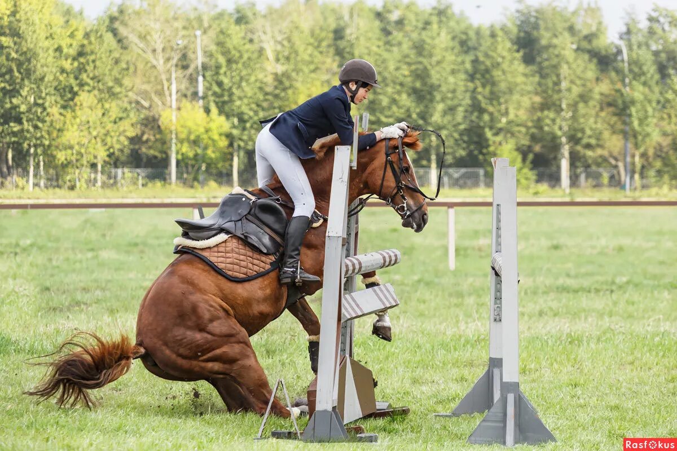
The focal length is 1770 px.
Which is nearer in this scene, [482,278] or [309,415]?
[309,415]

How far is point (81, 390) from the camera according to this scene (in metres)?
11.0

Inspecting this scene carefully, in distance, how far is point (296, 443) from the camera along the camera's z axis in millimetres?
9773

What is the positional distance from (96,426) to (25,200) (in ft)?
151

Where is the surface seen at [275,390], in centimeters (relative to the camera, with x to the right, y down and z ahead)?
(-38, 101, 1082)

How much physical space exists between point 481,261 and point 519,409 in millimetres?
25749

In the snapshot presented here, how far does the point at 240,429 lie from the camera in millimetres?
10727

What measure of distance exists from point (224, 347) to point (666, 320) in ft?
39.1

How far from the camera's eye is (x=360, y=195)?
40.1ft

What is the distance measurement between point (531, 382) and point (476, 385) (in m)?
2.47

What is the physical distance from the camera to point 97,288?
26.2 metres

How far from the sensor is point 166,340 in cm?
1088

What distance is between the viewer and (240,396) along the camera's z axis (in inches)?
462

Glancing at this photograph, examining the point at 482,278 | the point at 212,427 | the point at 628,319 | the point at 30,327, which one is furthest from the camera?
the point at 482,278

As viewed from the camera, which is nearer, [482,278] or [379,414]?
[379,414]

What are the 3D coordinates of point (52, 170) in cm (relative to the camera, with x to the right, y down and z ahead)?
(-1105, -213, 6844)

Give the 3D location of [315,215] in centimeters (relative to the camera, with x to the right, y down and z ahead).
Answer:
(-16, -7, 1180)

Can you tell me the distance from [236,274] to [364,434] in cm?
147

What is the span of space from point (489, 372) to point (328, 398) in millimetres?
2486

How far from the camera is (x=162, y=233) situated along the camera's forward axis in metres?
45.4

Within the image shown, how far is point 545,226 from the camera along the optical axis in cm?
5512

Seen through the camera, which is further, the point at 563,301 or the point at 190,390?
the point at 563,301

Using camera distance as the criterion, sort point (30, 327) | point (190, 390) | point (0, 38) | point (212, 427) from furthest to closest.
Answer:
point (0, 38), point (30, 327), point (190, 390), point (212, 427)
